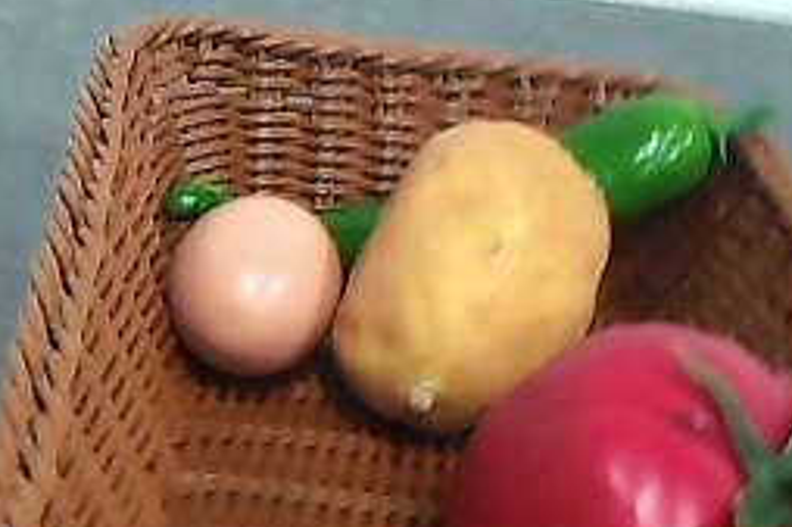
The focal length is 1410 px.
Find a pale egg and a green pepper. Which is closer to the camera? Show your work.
Pale egg: at (251, 288), depth ≈ 34.0 cm
Green pepper: at (637, 151), depth ≈ 40.2 cm
Depths: 34.0 < 40.2
Closer: pale egg
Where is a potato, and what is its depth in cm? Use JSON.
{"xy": [472, 269], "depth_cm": 31.8}
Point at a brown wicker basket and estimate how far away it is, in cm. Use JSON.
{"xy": [104, 406], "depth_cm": 28.6}
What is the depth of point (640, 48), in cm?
67.9
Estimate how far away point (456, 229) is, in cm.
32.3
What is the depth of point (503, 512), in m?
0.249
